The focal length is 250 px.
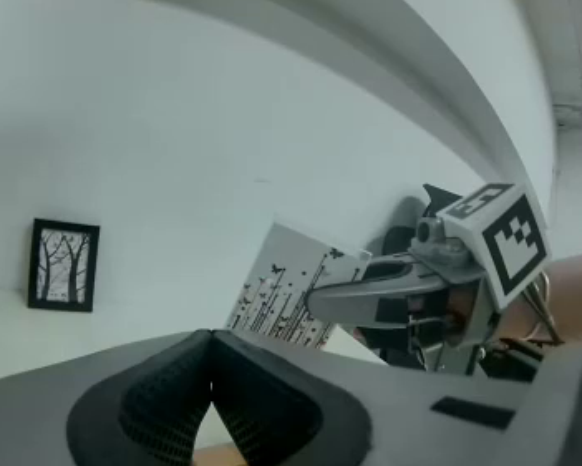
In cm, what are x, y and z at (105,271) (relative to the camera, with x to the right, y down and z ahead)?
(-31.6, 7.6, 35.7)

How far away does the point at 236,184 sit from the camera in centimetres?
46.4

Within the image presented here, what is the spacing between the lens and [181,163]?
0.394 meters

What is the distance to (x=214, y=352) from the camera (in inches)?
3.96

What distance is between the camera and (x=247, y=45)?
1.333 feet

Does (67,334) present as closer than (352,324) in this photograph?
No

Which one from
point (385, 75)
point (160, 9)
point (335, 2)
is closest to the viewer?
point (160, 9)

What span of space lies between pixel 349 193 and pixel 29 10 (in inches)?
30.34

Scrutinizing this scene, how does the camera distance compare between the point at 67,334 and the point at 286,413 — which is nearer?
the point at 286,413

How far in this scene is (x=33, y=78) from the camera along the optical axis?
0.210 metres

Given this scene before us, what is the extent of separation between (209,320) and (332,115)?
0.532 meters

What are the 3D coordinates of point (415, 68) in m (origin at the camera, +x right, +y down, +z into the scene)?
(0.411, -0.479, 0.687)

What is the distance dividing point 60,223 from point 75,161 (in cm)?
10.6

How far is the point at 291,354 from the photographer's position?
9.2 centimetres

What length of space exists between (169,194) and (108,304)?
23.8cm

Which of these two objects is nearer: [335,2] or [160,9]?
[160,9]

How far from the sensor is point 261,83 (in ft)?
1.451

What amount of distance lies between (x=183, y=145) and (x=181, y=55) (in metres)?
0.164

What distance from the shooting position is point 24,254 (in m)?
0.264

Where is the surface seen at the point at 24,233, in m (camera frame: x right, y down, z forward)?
(-0.423, 0.012, 0.258)

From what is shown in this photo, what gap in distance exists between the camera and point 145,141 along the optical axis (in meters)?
0.348

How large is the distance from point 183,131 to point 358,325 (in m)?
0.387

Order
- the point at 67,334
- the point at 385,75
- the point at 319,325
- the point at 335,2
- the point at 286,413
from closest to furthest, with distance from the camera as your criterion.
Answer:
the point at 286,413 < the point at 319,325 < the point at 67,334 < the point at 335,2 < the point at 385,75
